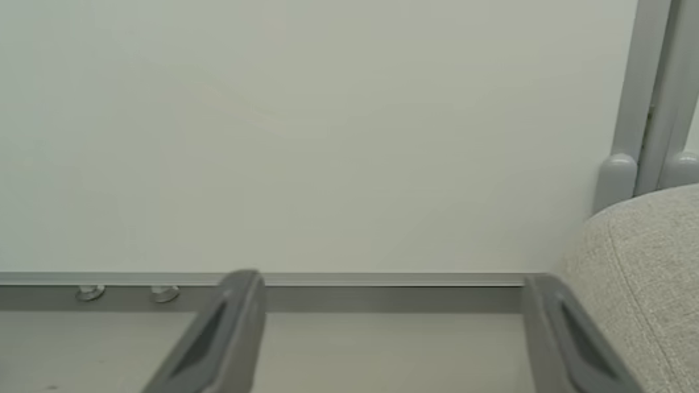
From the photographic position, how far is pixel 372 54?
0.696 m

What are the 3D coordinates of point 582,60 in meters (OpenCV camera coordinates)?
(0.237, -0.138, 0.676)

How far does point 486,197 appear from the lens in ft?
2.492

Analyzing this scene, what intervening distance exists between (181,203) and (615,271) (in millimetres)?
557

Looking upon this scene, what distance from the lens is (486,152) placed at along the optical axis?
734 mm

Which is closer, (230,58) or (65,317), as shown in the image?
(230,58)

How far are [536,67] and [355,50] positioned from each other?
18.7 centimetres

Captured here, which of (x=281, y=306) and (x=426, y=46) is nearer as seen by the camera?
(x=426, y=46)

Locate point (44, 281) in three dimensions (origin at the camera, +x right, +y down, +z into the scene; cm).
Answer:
(-41.8, 11.6, 88.7)

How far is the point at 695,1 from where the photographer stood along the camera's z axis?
2.088 feet

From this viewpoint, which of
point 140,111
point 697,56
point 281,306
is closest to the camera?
point 697,56

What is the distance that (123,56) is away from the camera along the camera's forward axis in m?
0.723

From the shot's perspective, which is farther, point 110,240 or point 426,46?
point 110,240

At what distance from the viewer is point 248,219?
2.646 feet

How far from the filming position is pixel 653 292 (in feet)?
1.150

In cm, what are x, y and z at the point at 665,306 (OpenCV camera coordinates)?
(16.9, 5.8, 33.5)

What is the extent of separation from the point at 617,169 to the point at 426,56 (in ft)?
0.800

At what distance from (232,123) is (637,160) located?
45.3 centimetres

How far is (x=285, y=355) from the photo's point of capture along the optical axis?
834mm

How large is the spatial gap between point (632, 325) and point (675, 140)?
430 mm

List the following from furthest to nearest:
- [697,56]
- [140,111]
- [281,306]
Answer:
[281,306]
[140,111]
[697,56]

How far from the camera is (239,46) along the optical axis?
706mm

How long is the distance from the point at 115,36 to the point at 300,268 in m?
0.338
